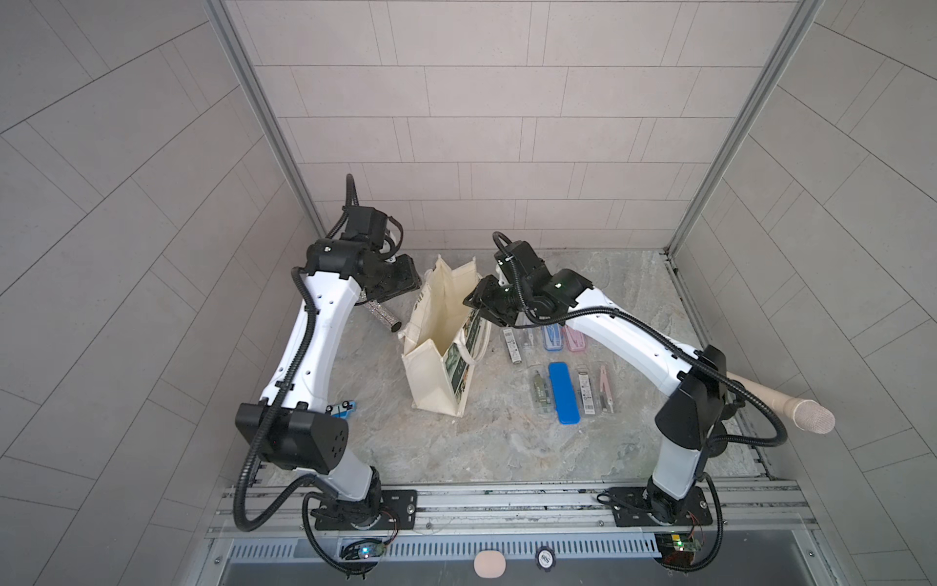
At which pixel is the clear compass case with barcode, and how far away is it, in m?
(586, 381), 0.903 m
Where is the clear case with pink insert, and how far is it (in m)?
(606, 398), 0.881 m
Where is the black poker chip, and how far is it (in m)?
(545, 558), 0.683 m
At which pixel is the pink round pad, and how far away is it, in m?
(490, 564), 0.661 m
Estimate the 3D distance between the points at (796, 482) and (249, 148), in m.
1.421
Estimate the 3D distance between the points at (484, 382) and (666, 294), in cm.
62.4
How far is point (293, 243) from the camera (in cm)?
102.2
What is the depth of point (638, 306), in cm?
106.9
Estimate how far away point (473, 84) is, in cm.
85.0
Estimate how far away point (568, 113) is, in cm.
90.3
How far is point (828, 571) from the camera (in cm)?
67.3
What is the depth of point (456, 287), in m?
0.879
